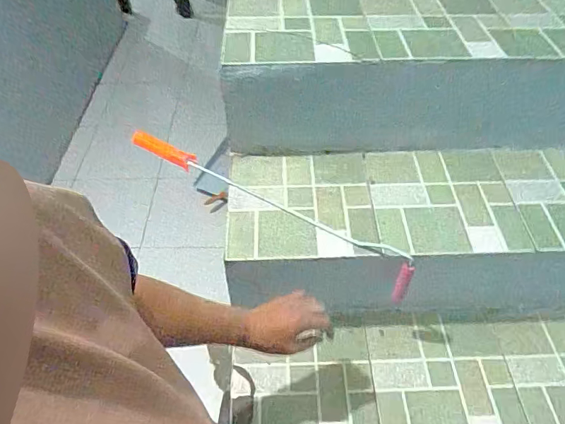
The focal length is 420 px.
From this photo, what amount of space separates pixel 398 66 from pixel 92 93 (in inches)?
23.29

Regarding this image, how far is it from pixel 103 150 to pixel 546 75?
2.746 ft

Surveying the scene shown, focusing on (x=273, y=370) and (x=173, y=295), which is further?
(x=273, y=370)

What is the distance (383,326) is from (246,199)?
365 mm

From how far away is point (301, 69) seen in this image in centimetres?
66.5

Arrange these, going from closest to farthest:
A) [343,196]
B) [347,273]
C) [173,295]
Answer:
[173,295] → [347,273] → [343,196]

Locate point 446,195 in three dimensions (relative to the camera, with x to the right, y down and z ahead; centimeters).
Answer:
(29.5, -3.0, 73.8)

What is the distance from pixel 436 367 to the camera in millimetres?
763

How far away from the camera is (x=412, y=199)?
28.89 inches

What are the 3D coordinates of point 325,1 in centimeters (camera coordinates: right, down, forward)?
(8.7, -42.5, 83.5)

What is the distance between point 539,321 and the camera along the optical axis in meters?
0.802

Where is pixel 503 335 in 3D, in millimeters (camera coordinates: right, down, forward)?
(424, 237, 788)

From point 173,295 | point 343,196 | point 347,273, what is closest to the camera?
point 173,295

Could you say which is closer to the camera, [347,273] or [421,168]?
[347,273]

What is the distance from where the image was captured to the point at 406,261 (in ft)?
2.073

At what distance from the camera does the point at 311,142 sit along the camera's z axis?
32.13 inches

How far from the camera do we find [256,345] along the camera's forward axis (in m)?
0.568

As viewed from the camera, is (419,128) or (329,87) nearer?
(329,87)

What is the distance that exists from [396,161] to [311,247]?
25.3 centimetres

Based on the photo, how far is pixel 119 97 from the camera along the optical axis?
865mm

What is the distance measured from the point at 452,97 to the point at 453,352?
1.543ft

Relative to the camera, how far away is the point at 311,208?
28.44 inches

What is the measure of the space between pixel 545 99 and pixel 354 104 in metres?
0.357
